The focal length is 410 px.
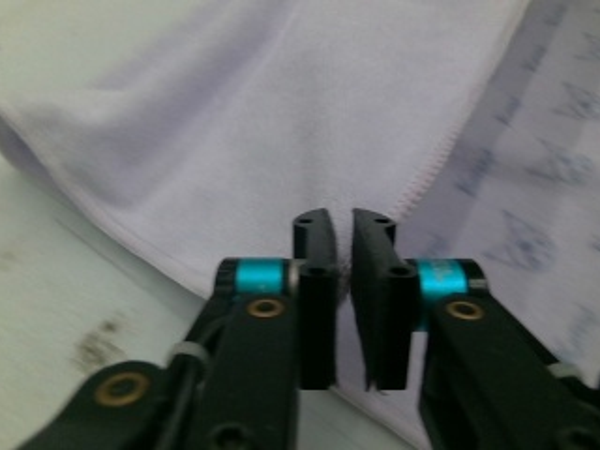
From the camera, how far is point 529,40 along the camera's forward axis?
0.26m

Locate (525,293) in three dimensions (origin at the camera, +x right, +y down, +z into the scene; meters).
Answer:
(0.092, 0.028, 0.166)

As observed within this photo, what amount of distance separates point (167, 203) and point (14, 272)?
3.05 inches

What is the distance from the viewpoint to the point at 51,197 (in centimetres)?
21.2

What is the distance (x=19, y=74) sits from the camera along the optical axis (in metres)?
0.28

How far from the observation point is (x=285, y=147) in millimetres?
195

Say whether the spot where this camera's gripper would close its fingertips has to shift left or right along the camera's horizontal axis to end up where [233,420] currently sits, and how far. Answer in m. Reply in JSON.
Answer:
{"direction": "left", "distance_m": 0.018}

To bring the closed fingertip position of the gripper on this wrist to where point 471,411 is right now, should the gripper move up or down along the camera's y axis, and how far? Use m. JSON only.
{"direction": "down", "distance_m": 0.018}

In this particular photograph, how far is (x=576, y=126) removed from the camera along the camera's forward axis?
21.4 cm

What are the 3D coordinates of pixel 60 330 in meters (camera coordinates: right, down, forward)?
(-0.101, 0.045, 0.171)

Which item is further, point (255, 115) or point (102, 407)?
point (255, 115)

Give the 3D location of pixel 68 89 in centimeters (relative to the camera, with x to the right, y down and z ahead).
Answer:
(-15.0, -8.8, 26.2)

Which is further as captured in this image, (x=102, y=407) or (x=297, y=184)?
(x=297, y=184)

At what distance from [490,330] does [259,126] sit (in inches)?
6.54

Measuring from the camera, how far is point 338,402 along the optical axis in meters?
0.15

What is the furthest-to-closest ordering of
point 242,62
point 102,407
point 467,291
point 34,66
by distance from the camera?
1. point 34,66
2. point 242,62
3. point 467,291
4. point 102,407

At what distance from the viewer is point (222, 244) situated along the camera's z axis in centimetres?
17.8

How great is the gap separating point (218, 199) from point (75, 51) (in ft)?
0.62

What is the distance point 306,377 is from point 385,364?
0.02 metres

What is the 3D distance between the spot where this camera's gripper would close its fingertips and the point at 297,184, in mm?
74

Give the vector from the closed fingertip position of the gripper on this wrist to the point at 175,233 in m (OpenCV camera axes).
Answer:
(-0.066, -0.004, 0.071)

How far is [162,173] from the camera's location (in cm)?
20.3

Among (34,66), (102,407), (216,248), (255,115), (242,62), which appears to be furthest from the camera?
(34,66)

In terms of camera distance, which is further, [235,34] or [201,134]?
[235,34]

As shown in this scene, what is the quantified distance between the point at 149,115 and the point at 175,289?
0.10 meters

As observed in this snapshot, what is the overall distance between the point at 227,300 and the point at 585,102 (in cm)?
23.9

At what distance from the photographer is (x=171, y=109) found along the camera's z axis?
218 mm
